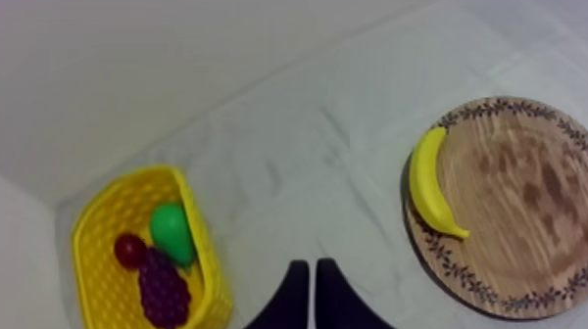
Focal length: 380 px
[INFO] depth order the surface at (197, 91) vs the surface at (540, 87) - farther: the surface at (197, 91)
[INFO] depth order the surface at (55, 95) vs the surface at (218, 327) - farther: the surface at (55, 95)
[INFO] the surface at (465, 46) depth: 0.582 metres
